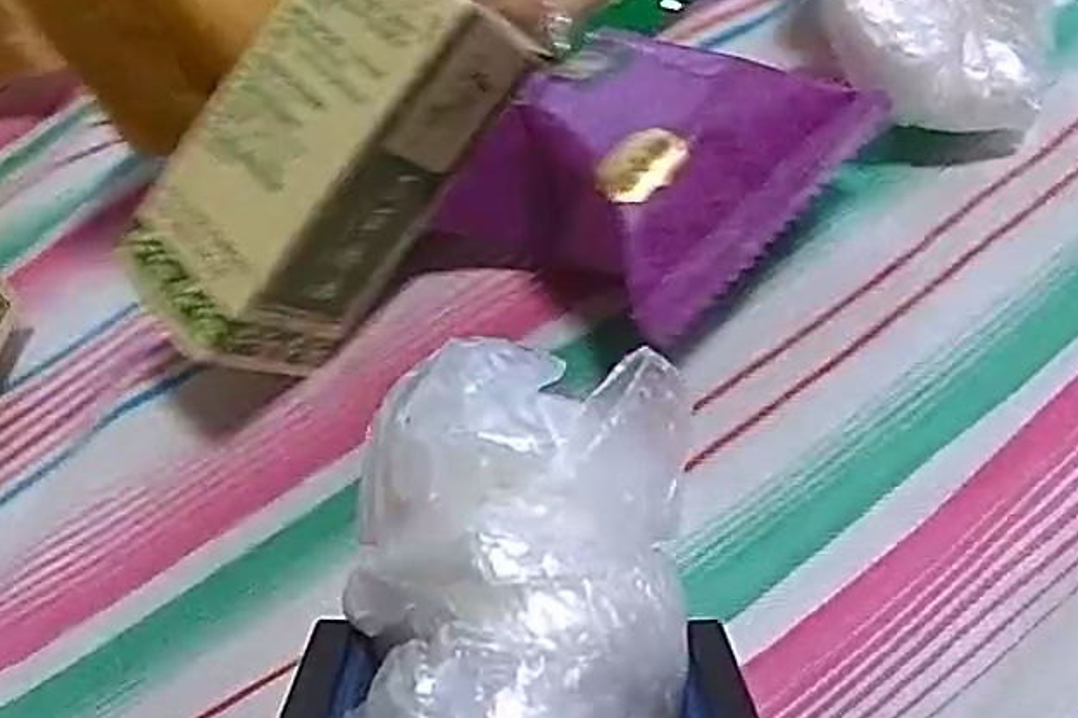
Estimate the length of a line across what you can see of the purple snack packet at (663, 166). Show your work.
Real size ≈ 4.7 cm
Edges: (519, 90), (782, 229)
Size in pixels = √((782 - 519)² + (229 - 90)²) = 297 px
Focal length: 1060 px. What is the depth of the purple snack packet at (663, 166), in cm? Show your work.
Depth = focal length · real size / size in pixels = 1060 · 4.7 / 297 = 16.8 cm
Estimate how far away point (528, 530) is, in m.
0.106
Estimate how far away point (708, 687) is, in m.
0.102
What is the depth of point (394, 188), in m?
0.166
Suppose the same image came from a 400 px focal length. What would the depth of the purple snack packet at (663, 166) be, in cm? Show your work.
Depth = focal length · real size / size in pixels = 400 · 4.7 / 297 = 6.3 cm
